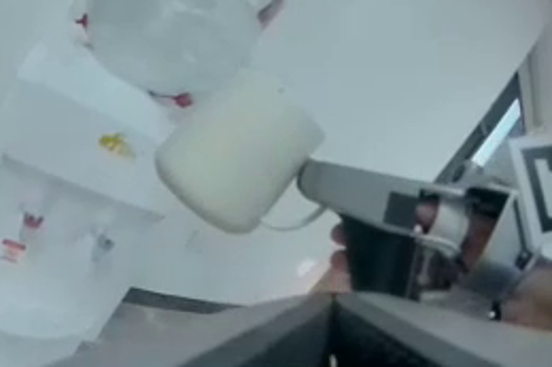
For a two-finger grasp, how wide is the cup, in cm?
Answer: 7.9
Looking at this photo, what's the depth of the cup, in cm?
Answer: 18.9
